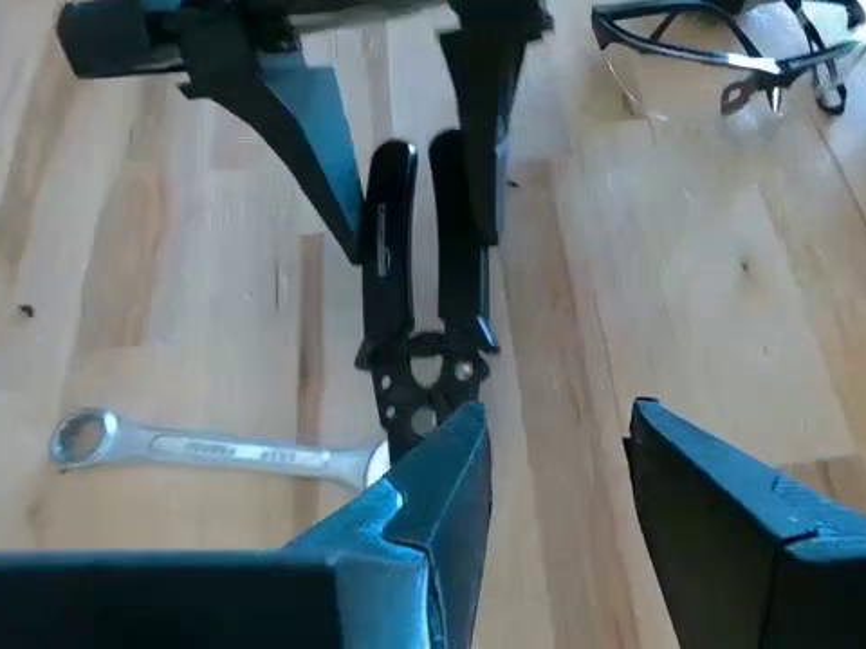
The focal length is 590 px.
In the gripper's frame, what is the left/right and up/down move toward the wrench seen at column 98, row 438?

6.5 in left, 2.4 in down

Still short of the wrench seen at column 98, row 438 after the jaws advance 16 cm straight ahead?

no

